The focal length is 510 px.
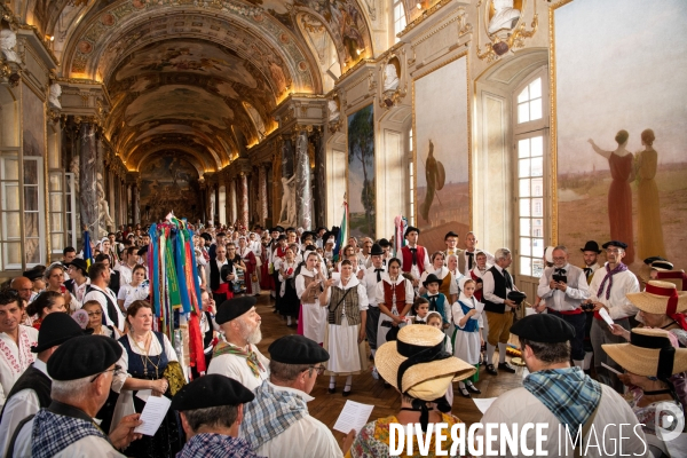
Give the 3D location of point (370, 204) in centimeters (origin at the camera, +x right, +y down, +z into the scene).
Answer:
(82, -75, 1541)

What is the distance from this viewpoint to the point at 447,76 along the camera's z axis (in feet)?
36.1

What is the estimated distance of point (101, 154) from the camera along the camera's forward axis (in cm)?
1912

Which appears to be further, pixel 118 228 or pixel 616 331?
pixel 118 228

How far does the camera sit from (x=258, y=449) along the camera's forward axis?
8.32 ft

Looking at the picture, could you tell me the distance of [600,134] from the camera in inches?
283

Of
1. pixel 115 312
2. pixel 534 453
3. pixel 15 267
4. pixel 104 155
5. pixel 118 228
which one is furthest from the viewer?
pixel 118 228

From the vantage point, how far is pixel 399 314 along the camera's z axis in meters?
7.30

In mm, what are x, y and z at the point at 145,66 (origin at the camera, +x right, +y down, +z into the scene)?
(-9564, -7846, 24625)

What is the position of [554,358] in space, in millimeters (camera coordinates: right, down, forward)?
(1092, 672, 2629)

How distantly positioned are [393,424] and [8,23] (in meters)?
11.1

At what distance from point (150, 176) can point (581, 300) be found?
50.0 m

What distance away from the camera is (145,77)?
26062 mm

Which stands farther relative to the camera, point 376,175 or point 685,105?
point 376,175

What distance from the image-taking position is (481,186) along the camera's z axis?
403 inches

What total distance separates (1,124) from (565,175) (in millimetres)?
10457

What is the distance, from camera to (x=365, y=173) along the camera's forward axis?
15.6m

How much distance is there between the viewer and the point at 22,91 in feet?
33.8

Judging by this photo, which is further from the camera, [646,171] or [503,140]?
[503,140]

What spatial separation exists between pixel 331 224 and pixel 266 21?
820cm

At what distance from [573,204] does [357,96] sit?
9519 mm

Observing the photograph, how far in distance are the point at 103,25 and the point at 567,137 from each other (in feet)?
53.6

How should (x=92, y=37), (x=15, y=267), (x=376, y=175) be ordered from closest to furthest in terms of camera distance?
(x=15, y=267) < (x=376, y=175) < (x=92, y=37)
